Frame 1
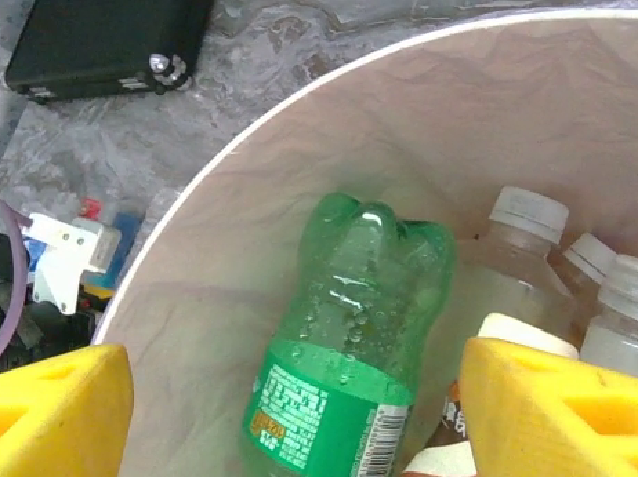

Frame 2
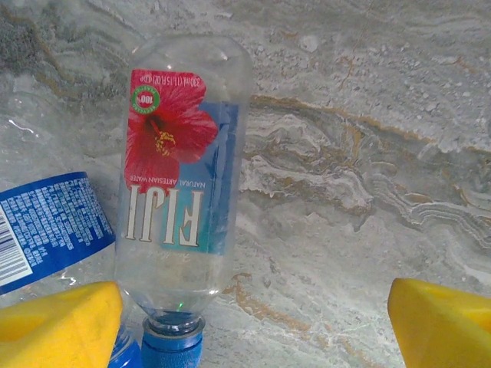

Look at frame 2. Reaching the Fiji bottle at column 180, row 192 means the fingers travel 3.1 centimetres to the left, 1.3 centimetres up and 4.7 centimetres forward.
